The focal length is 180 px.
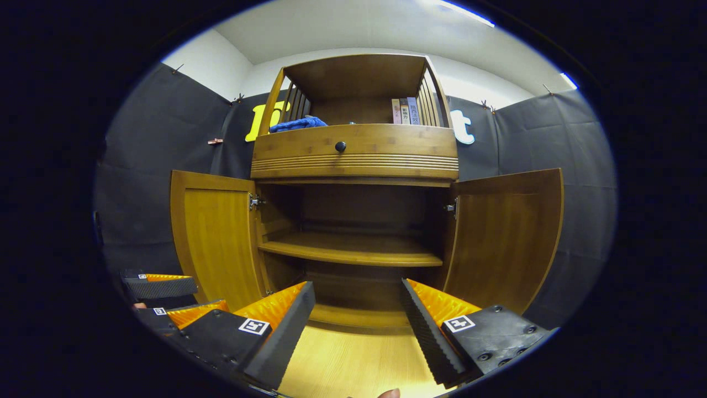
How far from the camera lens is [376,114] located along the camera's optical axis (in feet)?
2.62

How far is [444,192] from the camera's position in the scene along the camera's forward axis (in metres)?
0.43

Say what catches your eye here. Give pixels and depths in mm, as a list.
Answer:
- wooden shoe cabinet (356, 157): 403 mm
- blue cloth (298, 124): 473 mm
- inner shelf (351, 254): 461 mm

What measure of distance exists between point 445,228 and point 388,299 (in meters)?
0.47

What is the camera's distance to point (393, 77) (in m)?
0.58

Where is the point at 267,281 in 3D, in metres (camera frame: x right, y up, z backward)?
(-0.277, -0.280, -0.463)

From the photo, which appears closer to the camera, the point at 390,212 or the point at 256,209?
the point at 256,209

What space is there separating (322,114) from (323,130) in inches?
20.78

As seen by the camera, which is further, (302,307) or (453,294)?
(453,294)

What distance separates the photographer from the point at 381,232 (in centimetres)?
78.7

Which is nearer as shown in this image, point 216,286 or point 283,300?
point 283,300

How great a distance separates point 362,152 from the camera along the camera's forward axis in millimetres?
402

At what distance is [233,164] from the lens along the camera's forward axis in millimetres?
867

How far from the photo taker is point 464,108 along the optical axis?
0.90m

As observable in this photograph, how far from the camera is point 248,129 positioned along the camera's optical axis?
87.6 cm

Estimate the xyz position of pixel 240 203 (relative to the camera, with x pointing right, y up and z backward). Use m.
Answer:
(-0.292, 0.000, -0.386)

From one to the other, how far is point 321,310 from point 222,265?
43.1 cm

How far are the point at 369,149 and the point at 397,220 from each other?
49.0cm
